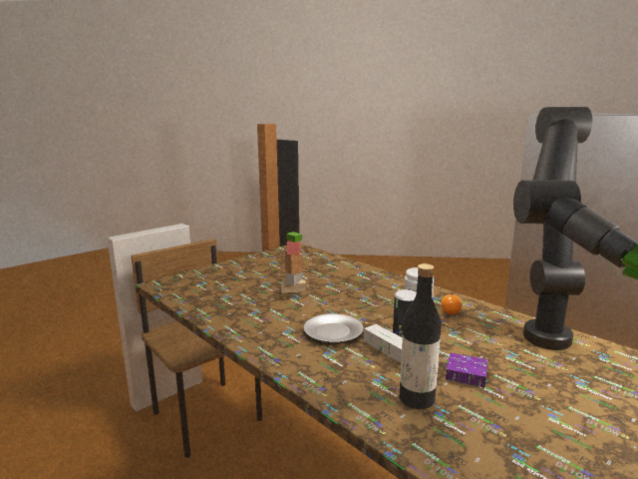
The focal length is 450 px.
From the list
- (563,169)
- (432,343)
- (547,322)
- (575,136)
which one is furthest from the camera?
(547,322)

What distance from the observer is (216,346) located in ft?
3.995

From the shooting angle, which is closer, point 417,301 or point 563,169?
point 417,301

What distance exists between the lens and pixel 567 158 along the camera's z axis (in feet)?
3.250

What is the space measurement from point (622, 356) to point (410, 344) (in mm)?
626

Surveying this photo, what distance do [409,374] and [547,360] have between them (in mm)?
426

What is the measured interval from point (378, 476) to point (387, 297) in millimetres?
907

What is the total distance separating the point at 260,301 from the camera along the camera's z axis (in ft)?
4.764

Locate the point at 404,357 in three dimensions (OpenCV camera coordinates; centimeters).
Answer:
(17.6, 24.4, 92.6)

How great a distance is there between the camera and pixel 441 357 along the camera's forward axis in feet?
3.688

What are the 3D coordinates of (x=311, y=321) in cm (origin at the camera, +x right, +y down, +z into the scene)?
(-2.1, 23.6, 128.7)

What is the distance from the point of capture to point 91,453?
2023 mm

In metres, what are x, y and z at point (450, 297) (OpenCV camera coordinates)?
(0.393, 0.175, 1.344)

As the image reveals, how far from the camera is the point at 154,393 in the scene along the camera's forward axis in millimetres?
2243

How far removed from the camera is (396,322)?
120.7 cm

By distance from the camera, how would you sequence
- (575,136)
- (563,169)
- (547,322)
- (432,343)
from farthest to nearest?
(547,322) > (575,136) > (563,169) > (432,343)

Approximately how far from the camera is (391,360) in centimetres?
111.1

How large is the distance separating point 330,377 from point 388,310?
0.403 metres

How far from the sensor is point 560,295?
3.730ft

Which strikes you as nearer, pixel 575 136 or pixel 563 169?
pixel 563 169

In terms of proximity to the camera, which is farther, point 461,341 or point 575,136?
point 461,341

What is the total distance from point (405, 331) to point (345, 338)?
31.0 cm

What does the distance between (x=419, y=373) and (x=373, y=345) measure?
0.272 metres
